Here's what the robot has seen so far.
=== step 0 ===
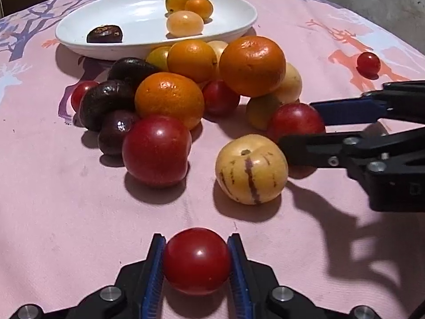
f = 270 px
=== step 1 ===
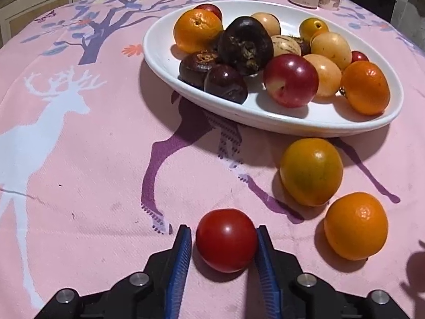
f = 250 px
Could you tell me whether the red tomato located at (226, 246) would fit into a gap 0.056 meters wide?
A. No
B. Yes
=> B
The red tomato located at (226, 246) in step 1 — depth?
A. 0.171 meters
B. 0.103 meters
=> B
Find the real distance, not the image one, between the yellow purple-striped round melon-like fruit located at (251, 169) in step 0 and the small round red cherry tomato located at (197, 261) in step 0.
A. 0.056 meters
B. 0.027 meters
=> A
